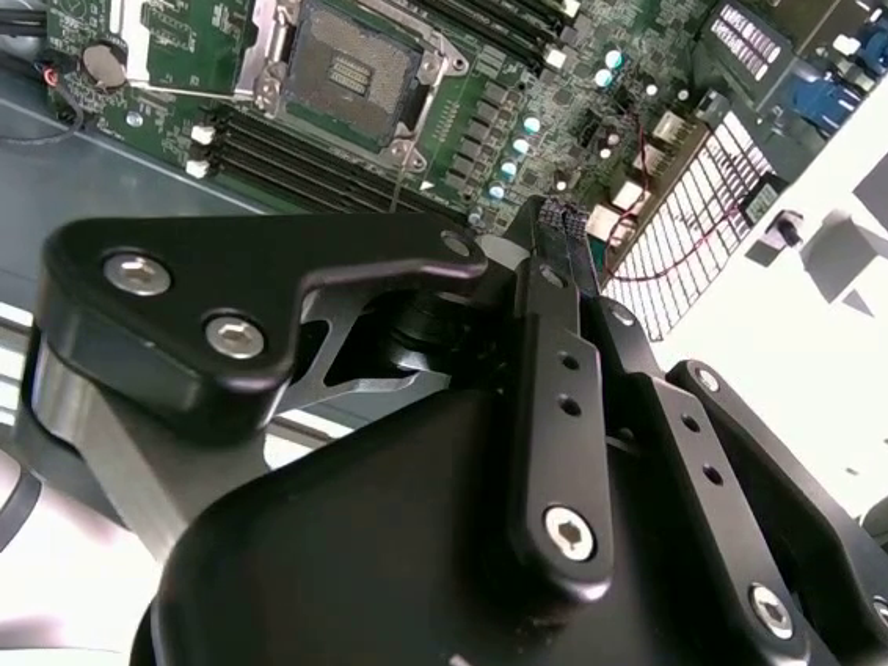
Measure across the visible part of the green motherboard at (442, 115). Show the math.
True span ≈ 30.2 cm
Edge pixels: (91, 115), (662, 115)
Span in pixels = 662 - 91 = 571 px
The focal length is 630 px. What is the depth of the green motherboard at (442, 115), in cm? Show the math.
Distance from the camera = focal length · true span / span in pixels = 630 · 30.2 / 571 = 33.3 cm
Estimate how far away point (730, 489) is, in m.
0.092
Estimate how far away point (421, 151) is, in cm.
33.3
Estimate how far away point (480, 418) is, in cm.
9.1
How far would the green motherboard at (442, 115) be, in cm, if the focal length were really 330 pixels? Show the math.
Distance from the camera = focal length · true span / span in pixels = 330 · 30.2 / 571 = 17.5 cm
